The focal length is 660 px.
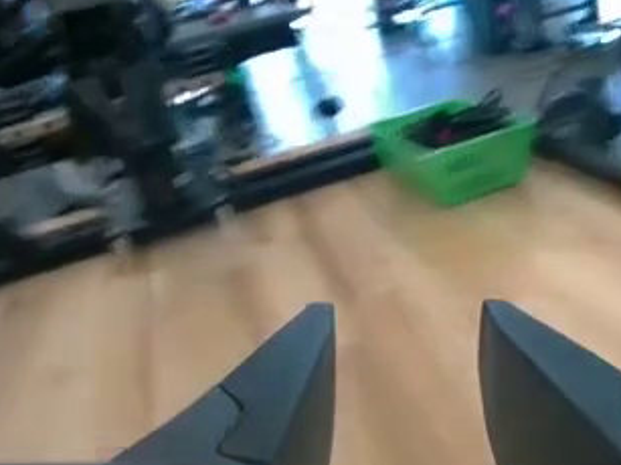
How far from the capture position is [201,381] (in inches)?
17.04

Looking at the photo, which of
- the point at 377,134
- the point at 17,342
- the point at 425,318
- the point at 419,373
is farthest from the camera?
the point at 377,134

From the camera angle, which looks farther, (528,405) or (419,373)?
(419,373)

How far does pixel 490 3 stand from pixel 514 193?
444.7 centimetres

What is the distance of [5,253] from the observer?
671mm

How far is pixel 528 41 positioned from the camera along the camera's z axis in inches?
180.71

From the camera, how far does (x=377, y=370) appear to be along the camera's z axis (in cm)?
39.4

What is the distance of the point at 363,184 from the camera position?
0.695m

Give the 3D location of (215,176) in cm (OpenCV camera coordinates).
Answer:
(-10.1, -6.1, 72.0)

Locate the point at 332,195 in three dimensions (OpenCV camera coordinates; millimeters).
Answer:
(24, -39, 685)

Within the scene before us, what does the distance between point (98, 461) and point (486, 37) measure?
4.780 metres

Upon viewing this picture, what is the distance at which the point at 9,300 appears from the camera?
0.638 m

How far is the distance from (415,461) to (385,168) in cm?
43.8

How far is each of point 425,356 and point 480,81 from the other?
13.711 feet

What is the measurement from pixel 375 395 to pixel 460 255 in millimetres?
164

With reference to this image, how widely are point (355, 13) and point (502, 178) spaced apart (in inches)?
166.87

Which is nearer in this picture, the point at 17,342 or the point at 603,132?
the point at 17,342

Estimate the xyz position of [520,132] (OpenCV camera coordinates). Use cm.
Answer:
(18.5, -8.8, 56.6)

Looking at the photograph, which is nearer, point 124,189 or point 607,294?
point 607,294

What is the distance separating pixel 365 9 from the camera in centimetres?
454.9

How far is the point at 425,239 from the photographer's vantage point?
538 mm

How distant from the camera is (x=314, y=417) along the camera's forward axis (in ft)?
0.250

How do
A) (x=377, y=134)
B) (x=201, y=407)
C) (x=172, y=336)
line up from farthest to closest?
(x=377, y=134)
(x=172, y=336)
(x=201, y=407)
